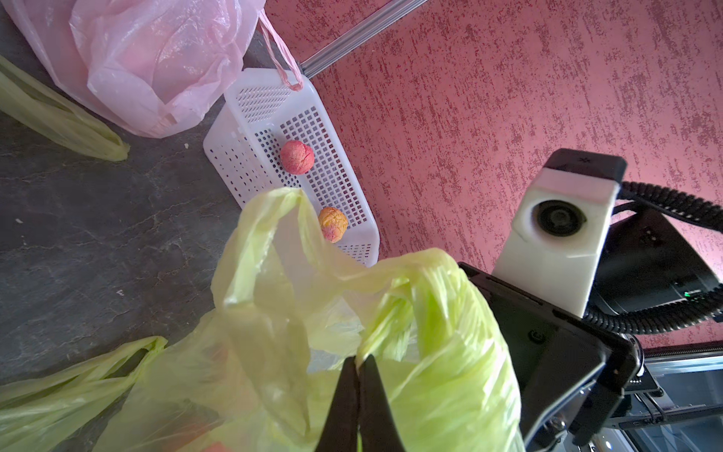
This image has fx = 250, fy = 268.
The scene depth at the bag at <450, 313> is 95 millimeters.
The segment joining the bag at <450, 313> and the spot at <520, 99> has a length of 736 millimeters.
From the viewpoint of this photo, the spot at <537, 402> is 108 millimeters away.
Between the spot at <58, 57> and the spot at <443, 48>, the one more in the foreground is the spot at <58, 57>.
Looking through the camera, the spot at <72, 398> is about 173 millimeters away.
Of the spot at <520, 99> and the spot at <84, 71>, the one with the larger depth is the spot at <520, 99>.
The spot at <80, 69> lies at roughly 188 millimeters from the camera.
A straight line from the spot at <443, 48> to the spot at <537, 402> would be 779 millimeters long.
